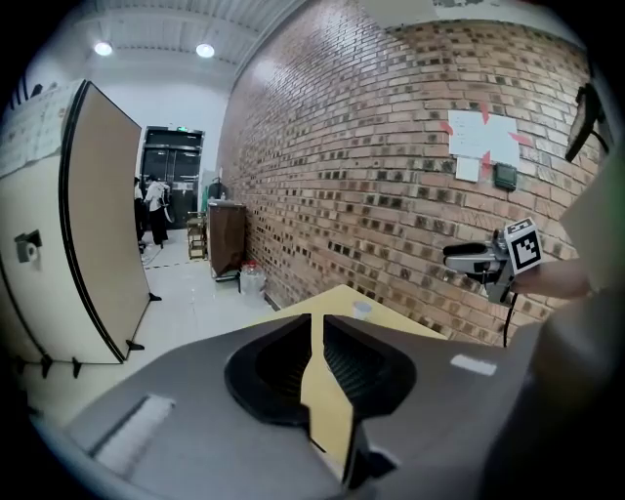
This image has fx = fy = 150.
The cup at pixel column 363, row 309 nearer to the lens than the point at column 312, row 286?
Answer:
yes
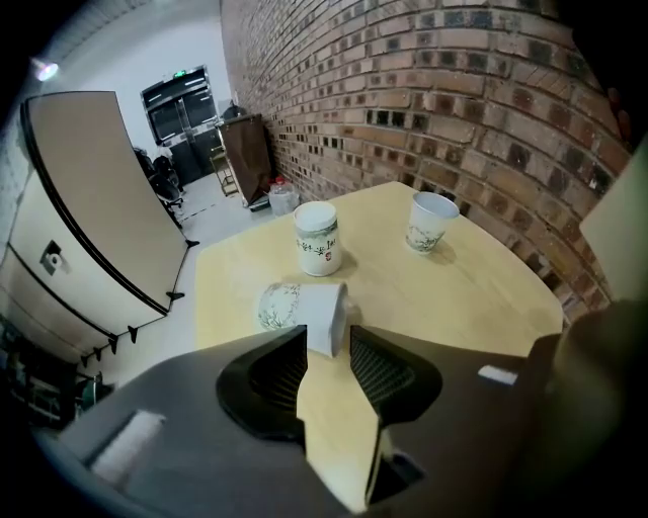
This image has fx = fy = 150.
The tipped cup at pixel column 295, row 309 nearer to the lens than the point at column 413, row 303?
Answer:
yes
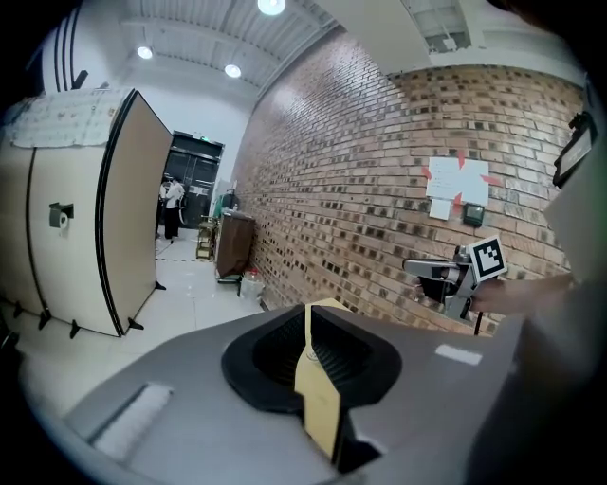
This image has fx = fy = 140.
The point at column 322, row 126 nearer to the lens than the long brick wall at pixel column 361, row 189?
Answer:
no
